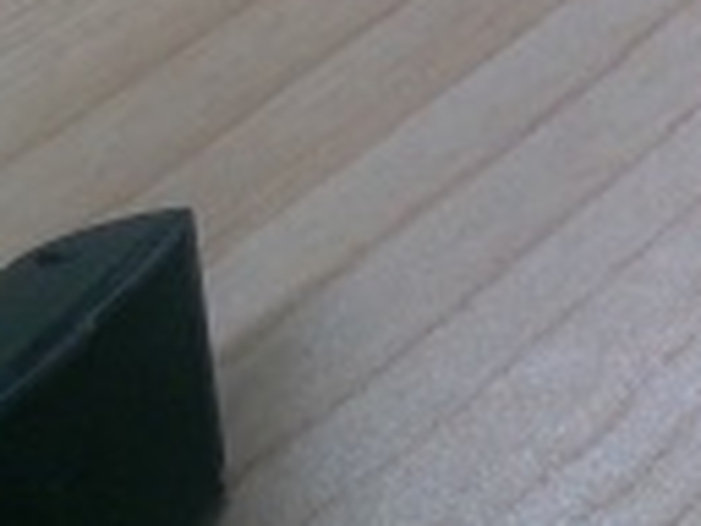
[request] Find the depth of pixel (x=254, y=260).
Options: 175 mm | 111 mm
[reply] 111 mm
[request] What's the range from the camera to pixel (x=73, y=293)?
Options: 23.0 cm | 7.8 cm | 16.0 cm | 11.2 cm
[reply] 7.8 cm
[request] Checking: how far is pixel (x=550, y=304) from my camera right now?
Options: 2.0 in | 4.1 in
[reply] 4.1 in
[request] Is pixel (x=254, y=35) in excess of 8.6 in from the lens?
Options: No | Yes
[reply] No
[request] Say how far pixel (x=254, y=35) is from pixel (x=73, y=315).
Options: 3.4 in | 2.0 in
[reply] 2.0 in
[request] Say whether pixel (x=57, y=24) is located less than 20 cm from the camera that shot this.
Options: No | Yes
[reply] Yes
